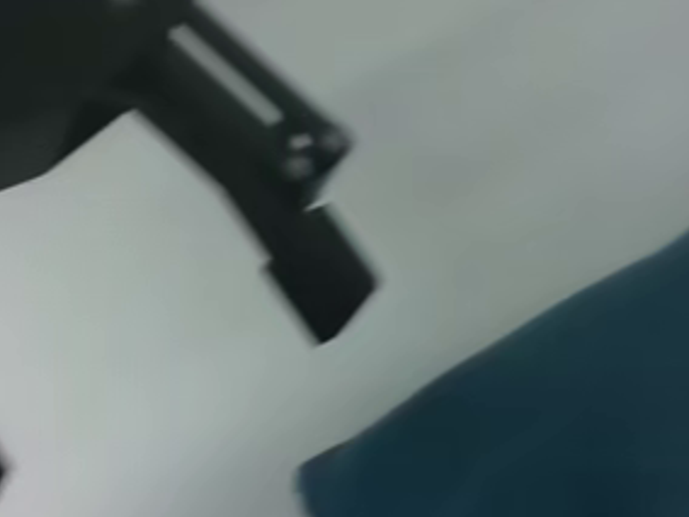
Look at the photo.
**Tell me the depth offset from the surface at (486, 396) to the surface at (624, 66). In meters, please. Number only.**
0.06

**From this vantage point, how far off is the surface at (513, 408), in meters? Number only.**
0.37

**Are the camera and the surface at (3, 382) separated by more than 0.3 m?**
yep

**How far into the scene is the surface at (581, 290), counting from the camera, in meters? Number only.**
0.39

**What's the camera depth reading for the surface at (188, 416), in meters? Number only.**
0.41

